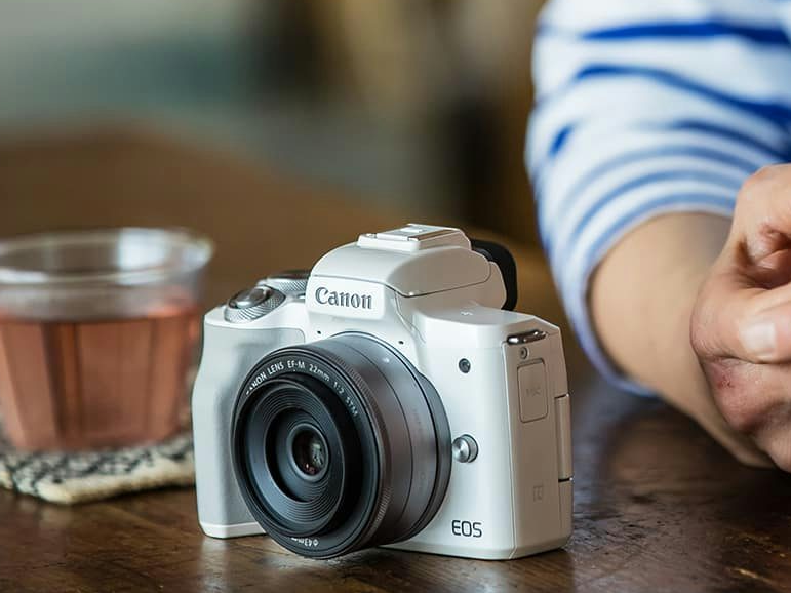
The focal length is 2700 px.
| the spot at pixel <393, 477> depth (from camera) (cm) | 74.1 |
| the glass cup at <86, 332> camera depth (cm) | 86.8 |
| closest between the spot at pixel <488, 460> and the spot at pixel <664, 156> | spot at pixel <488, 460> |
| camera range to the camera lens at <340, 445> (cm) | 74.2 |
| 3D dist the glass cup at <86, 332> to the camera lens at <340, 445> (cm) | 15.4 |
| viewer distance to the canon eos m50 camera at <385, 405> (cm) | 74.5 |
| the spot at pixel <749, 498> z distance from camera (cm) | 80.7 |
